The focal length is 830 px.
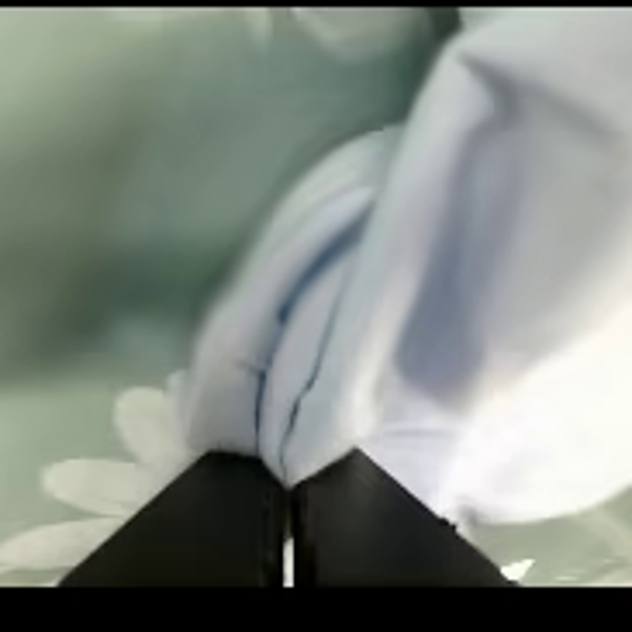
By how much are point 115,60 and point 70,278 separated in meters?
0.04

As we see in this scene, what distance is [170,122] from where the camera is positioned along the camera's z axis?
0.432 ft

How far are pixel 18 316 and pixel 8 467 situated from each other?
0.04 metres

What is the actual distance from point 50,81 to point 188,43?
0.02 metres

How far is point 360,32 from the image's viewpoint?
5.50 inches

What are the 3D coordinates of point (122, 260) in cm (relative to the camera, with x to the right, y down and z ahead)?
(-3.3, -1.0, 14.3)

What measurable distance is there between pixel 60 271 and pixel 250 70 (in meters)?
0.05

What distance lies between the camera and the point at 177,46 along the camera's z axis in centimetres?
12.5

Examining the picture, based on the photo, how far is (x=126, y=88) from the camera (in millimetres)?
124

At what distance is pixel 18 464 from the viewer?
159 mm

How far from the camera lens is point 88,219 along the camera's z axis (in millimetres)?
134

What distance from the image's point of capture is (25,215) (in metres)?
0.13

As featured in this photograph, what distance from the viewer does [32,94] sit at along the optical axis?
117mm

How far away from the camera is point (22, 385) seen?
0.15 metres

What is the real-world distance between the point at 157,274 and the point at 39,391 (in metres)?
0.03

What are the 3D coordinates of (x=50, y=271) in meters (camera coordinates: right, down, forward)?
(-0.044, -0.007, 0.137)

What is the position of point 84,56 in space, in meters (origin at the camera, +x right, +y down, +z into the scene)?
(-0.033, -0.037, 0.118)
